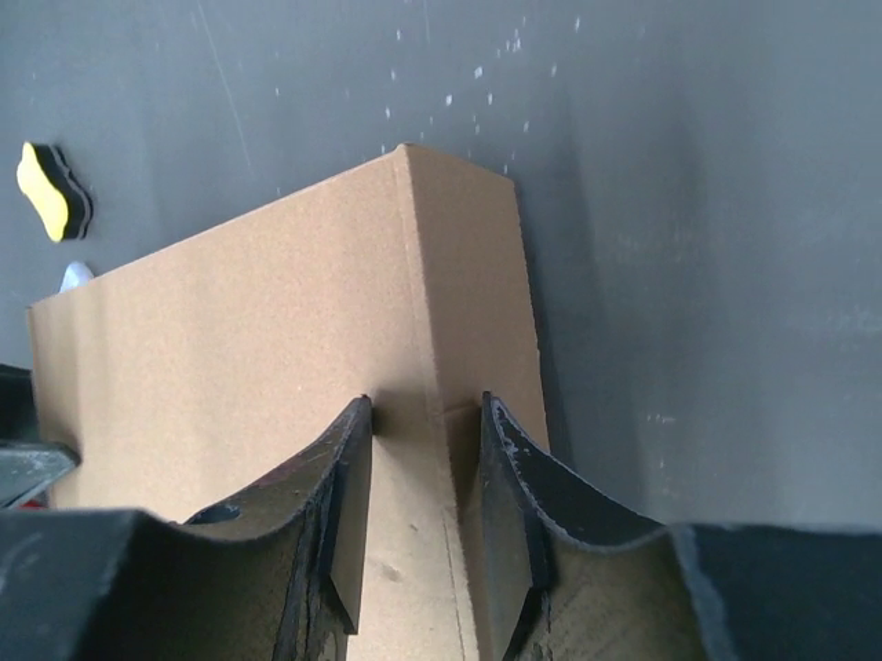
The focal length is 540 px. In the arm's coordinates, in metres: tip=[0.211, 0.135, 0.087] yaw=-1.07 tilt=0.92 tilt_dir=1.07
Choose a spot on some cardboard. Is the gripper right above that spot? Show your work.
Cardboard: pixel (203, 361)
Going straight down, the gripper lands at: (427, 408)
Offset right in the image: about -0.094 m
Offset up in the image: about 0.003 m
Image right, in the arm's axes = (cos(yaw), sin(yaw)) = (cos(-1.07), sin(-1.07)) = (0.480, -0.877)
Image up, in the arm's axes = (-sin(yaw), cos(yaw)) = (0.877, 0.480)
Move = offset right * image right + offset up * image up = -0.094 * (0.480, -0.877) + 0.003 * (0.877, 0.480) = (-0.042, 0.084) m
Target = tip + move = (0.211, 0.135) + (-0.042, 0.084) = (0.169, 0.219) m
Length of the move = sqrt((-0.042)^2 + 0.084^2) = 0.094 m
Lined up (within 0.02 m)? 0.094 >= 0.02, so no
